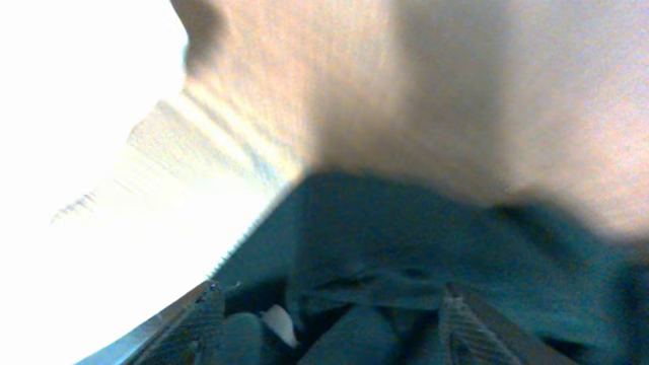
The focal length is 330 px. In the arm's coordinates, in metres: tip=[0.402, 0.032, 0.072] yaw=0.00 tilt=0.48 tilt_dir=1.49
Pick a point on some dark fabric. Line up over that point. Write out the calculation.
Dark fabric: at (352, 257)
Where the gripper would land: (318, 246)
Offset right in the image ≈ 0.020 m
Offset up in the image ≈ -0.006 m
Image right, in the arm's axes = (cos(yaw), sin(yaw)) = (cos(0.00), sin(0.00)) = (1.000, 0.000)
Image up, in the arm's axes = (-sin(yaw), cos(yaw)) = (0.000, 1.000)
Move = offset right × image right + offset up × image up = 0.020 × (1.000, 0.000) + (-0.006) × (0.000, 1.000) = (0.020, -0.006) m
New position = tip + move = (0.402, 0.032) + (0.020, -0.006) = (0.422, 0.026) m
Distance to move = √(0.020² + (-0.006)²) = 0.021 m
Lined up before moving (within 0.02 m)? 0.021 ≥ 0.02, so no
